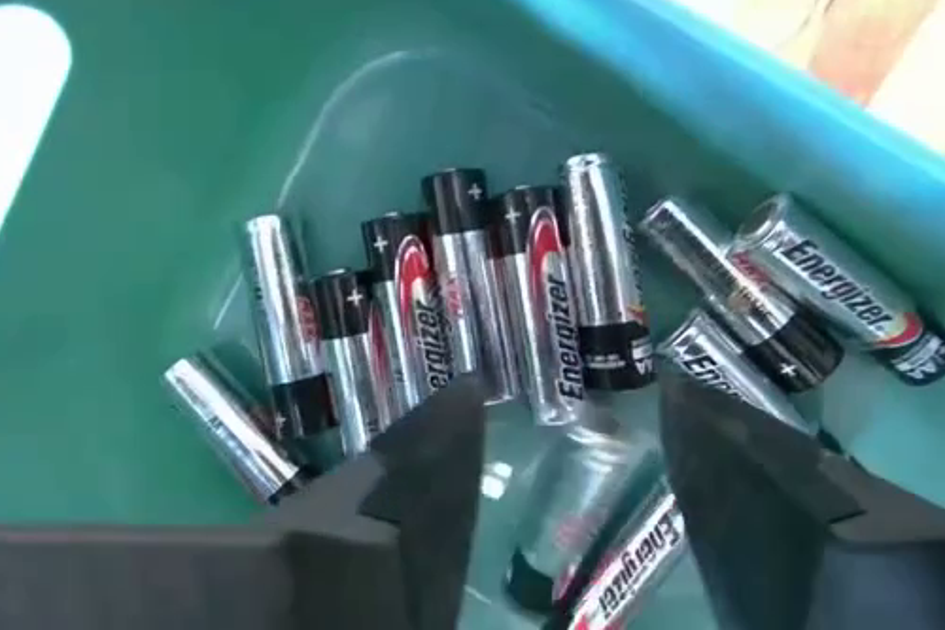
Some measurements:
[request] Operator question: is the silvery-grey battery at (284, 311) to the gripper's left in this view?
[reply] yes
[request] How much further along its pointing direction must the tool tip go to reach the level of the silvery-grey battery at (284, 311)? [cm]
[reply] 2 cm
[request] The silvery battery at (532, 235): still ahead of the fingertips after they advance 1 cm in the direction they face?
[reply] yes
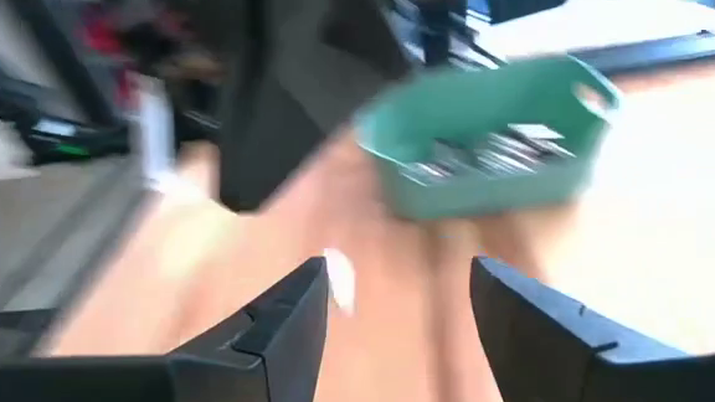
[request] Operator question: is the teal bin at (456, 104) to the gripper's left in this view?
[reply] no
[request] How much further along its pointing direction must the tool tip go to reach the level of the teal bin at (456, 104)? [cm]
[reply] 34 cm
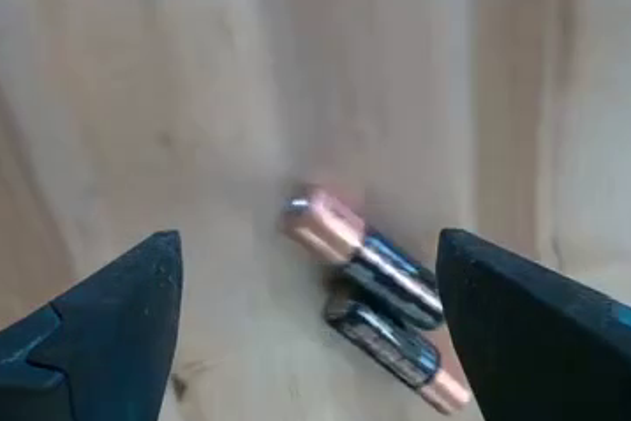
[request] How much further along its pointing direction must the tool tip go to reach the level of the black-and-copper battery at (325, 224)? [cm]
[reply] 3 cm
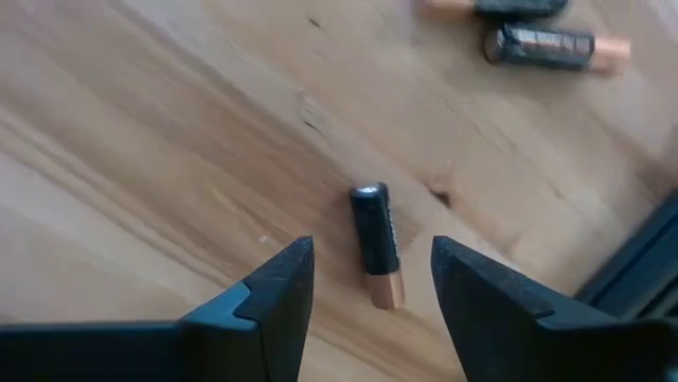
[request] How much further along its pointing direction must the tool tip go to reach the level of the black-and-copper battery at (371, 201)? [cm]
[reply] 2 cm
